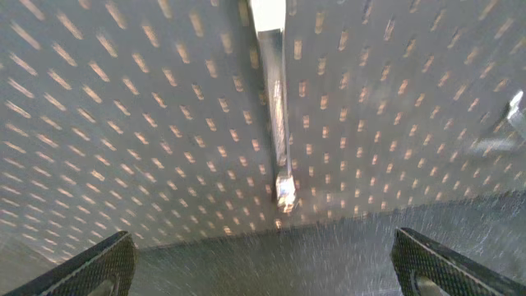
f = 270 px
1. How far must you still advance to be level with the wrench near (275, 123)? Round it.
11 centimetres
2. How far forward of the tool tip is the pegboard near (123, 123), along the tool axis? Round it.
10 centimetres
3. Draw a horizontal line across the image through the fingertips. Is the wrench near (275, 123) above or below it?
above
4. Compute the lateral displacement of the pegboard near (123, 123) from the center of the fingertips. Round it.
left: 10 centimetres
